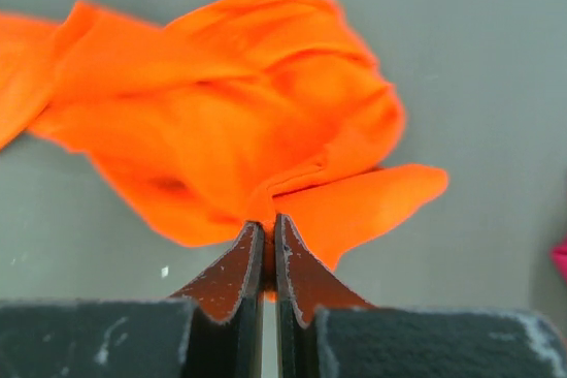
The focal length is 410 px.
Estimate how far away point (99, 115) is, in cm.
30.4
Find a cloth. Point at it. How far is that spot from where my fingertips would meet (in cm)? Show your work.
Where the fingertips would meet: at (271, 222), depth ~ 14.9 cm
Cloth: at (251, 107), depth ~ 30.4 cm
Ahead = object depth - fingertip depth = 30.4 - 14.9 = 15.5 cm
Right of the fingertips ~ -1.9 cm
Down from the fingertips ~ -6.5 cm
Total distance = sqrt(ahead**2 + right**2 + down**2) = sqrt(15.5**2 + (-1.9)**2 + (-6.5)**2) = 16.9 cm
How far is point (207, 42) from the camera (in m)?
0.33
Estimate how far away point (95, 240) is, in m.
0.32
